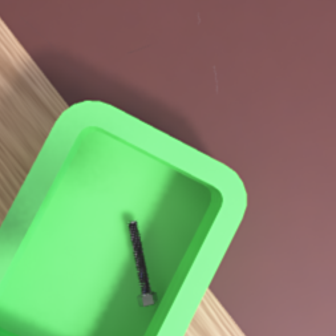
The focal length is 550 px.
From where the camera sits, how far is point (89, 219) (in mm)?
201

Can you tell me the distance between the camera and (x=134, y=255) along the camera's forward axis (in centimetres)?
19.9

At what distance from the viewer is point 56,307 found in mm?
200

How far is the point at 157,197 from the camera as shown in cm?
20.3

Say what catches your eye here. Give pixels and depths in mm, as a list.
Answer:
- bolt (141, 267): 198 mm
- tray (94, 257): 201 mm

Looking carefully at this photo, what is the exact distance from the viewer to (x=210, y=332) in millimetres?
207

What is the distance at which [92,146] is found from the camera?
0.662 ft

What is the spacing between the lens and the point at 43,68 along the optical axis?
20.4 cm

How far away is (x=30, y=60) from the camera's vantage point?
20.3 cm
